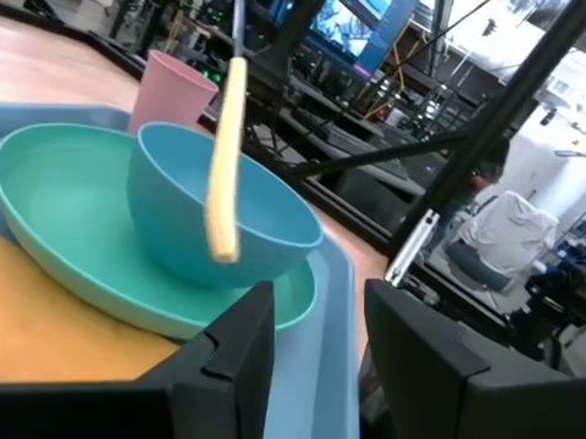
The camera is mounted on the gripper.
Check if the spot at pixel <525, 203> is closer to camera than the spot at pixel <443, 145>. (yes/no) No
Check if the spot at pixel <387, 246> is closer to camera than the spot at pixel <531, 249>. (yes/no) Yes
Check if the spot at pixel <531, 343> is closer to camera than the spot at pixel <200, 210>. (yes/no) No
Could you estimate how far the spot at pixel <510, 354> is from the camera? Roughly 66 millimetres
